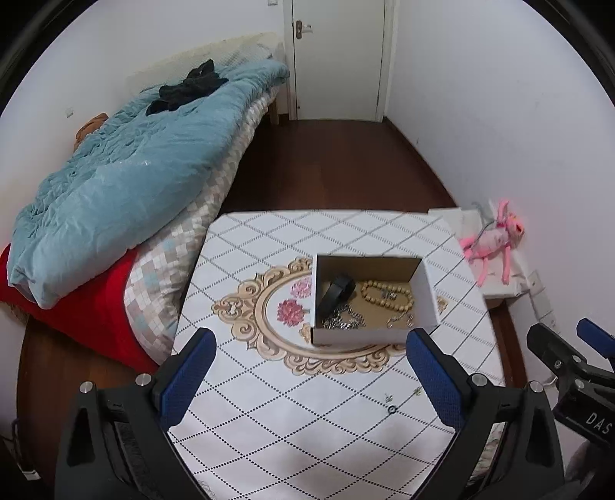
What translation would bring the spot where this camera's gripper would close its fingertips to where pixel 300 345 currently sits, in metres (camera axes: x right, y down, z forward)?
(-0.013, 0.092, 0.213)

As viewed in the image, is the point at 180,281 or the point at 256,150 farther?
the point at 256,150

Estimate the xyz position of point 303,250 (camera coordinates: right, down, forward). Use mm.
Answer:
(-11, -20, 453)

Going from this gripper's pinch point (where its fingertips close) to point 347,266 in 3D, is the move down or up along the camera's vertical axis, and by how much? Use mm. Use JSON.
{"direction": "up", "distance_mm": 26}

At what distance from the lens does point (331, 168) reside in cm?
143.6

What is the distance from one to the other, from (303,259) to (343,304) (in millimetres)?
116

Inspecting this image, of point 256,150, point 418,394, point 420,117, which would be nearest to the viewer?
point 418,394

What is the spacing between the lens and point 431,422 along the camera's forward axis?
25.6cm

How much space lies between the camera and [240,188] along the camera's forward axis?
1321mm

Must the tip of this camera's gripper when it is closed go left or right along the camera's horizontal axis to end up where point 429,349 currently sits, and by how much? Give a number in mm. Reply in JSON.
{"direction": "right", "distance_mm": 52}

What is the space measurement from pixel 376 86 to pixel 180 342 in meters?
2.387

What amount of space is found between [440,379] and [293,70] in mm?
2302

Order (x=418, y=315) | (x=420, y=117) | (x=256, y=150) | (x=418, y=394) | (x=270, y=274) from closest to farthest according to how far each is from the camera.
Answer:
1. (x=418, y=394)
2. (x=418, y=315)
3. (x=270, y=274)
4. (x=420, y=117)
5. (x=256, y=150)

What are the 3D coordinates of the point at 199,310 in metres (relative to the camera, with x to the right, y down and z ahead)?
(-0.191, 0.085, 0.374)

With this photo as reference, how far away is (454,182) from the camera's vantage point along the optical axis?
1092 mm

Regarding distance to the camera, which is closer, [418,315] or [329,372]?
[329,372]

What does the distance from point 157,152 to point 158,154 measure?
0.015 metres

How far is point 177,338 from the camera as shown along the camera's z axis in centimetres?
34.5

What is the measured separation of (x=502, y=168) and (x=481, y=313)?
2.506 ft

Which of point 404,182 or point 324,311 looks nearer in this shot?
point 324,311

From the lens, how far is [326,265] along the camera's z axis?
14.75 inches

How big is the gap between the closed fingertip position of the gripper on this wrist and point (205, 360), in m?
0.060

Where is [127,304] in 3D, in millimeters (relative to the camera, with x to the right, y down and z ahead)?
(-341, 80, 341)

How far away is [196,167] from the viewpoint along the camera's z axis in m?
0.492

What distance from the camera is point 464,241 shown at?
2.503 feet

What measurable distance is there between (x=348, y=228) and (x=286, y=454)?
0.429 m

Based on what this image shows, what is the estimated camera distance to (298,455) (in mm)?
241
